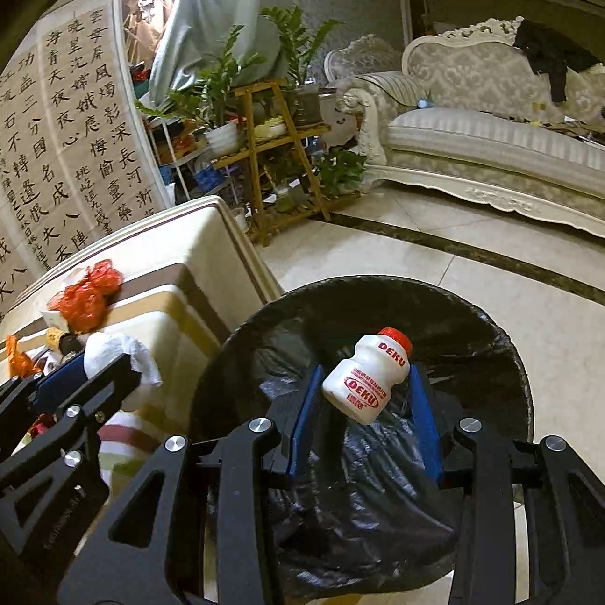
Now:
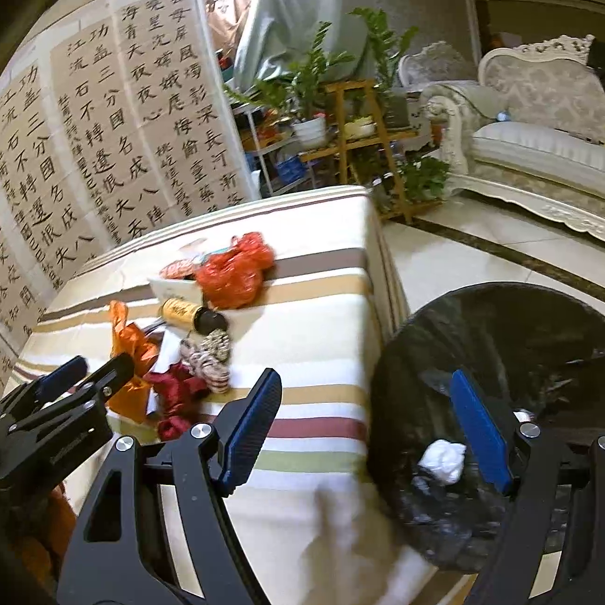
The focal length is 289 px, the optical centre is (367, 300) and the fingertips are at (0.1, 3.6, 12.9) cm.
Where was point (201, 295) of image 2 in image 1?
[66, 322]
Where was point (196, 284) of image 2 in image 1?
[60, 313]
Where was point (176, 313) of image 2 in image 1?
[51, 340]
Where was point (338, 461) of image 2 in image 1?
[115, 462]
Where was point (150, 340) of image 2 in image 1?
[39, 365]
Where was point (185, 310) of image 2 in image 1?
[55, 337]
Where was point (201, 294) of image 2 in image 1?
[65, 321]
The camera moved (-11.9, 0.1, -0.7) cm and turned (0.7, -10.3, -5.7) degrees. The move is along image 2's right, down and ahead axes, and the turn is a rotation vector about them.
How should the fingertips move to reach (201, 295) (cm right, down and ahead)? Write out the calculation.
Same point in image 1: (66, 322)
Lens distortion: too large to triangulate
Depth by eye: about 21.8 cm
Right of the camera: about -14.2 cm
Down from the camera: about -0.4 cm
Offset = (right, down, depth) - fingertips = (-14.2, -0.4, 21.8) - (0.1, 3.6, 12.9) = (-14.3, -4.0, 8.9) cm
Between the fingers? no
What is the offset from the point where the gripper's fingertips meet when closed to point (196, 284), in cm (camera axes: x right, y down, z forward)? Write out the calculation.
Same point in image 1: (60, 313)
Lens distortion: too large to triangulate
Depth by eye: about 21.4 cm
Right of the camera: about -14.5 cm
Down from the camera: about -1.3 cm
Offset = (right, down, depth) - fingertips = (-14.5, -1.3, 21.4) - (0.1, 3.6, 12.9) = (-14.6, -4.9, 8.5) cm
Between the fingers? no
